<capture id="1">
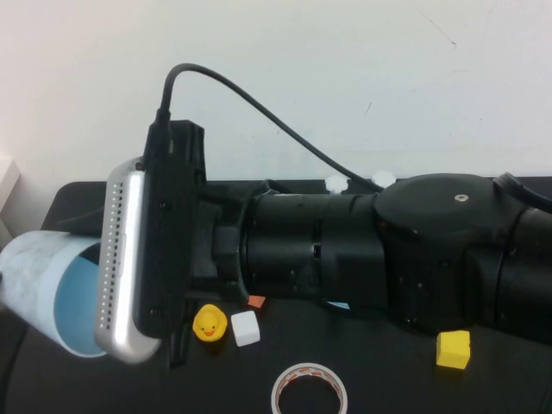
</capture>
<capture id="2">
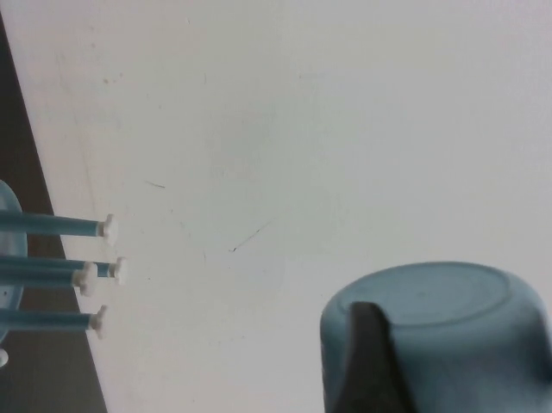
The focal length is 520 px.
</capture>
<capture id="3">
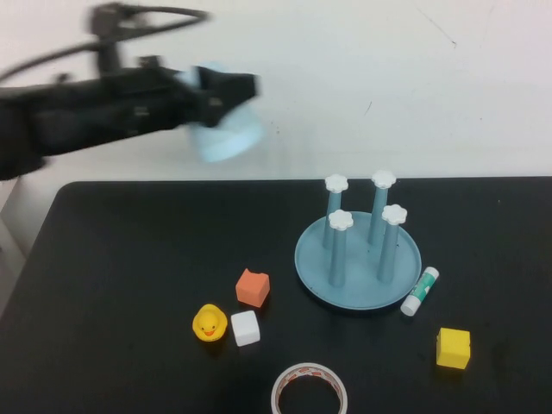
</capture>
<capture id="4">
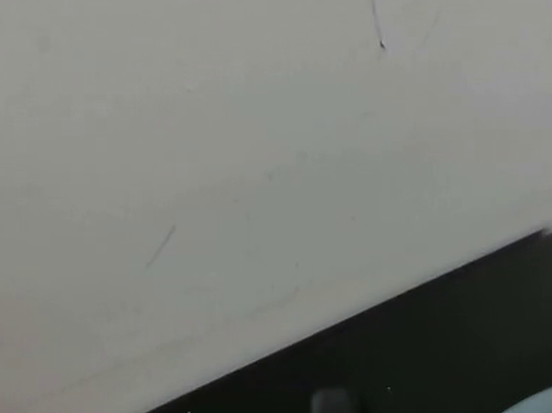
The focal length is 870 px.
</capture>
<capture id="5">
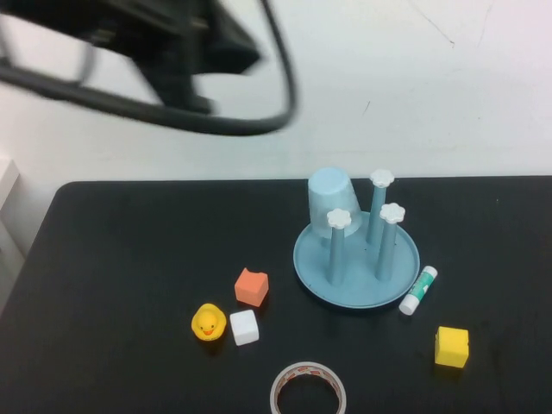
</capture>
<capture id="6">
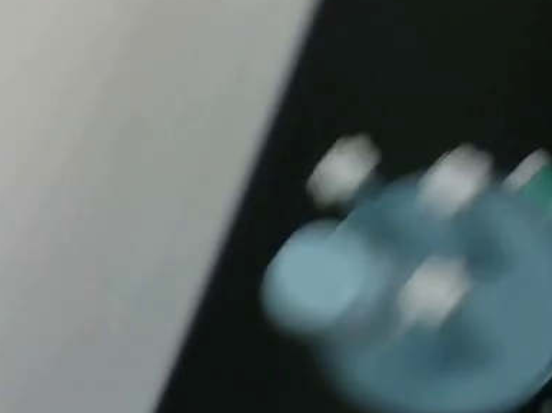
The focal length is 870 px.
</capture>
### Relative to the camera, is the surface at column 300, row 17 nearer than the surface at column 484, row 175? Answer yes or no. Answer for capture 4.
yes

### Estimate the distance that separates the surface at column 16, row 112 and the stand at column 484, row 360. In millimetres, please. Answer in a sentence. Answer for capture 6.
It's about 364 millimeters.

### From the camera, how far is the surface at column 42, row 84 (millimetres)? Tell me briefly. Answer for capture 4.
330 millimeters.

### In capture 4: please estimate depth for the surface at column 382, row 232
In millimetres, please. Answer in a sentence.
That's 628 millimeters.

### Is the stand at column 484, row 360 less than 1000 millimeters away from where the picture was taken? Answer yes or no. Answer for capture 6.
yes

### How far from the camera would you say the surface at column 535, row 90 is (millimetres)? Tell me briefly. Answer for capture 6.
About 718 millimeters from the camera.

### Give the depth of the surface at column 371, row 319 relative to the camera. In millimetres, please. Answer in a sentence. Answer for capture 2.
I'd estimate 103 millimeters.

